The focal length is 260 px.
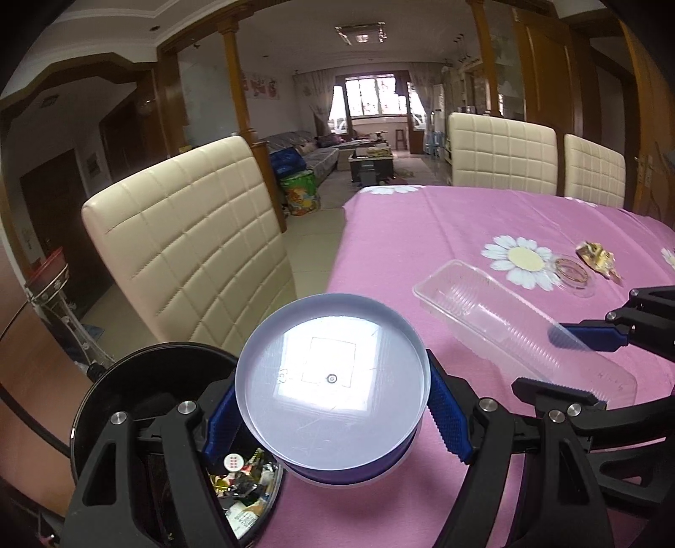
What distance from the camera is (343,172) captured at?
13.224 feet

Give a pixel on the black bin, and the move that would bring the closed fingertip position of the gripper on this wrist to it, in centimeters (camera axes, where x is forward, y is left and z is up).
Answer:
(126, 380), offset (6.3, 22.3, -6.4)

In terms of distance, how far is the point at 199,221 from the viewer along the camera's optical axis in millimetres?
373

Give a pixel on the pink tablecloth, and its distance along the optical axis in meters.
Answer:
(422,236), 0.371 meters

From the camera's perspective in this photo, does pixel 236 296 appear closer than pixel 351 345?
No

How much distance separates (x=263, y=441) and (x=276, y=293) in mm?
544

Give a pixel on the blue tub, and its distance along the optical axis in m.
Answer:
(333, 386), 0.084 m

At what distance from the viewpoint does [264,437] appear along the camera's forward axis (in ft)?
0.24

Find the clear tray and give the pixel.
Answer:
(498, 321)

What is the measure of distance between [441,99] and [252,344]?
564.0 cm

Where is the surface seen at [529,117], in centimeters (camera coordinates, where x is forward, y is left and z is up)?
(119.9, -141.5, 124.9)

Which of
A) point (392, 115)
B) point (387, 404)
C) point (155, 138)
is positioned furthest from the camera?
point (392, 115)

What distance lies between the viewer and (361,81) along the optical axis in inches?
166.38

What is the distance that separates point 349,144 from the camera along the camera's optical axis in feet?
14.19

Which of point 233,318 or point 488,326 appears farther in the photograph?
point 233,318

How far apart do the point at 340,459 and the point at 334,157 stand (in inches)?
175.63

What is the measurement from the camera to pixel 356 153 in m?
3.31

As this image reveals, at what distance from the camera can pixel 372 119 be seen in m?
4.74

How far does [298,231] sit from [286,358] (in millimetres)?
2327

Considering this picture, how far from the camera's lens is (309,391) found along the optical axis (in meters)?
0.08

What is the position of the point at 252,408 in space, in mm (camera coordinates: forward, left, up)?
(79, 29, -42)
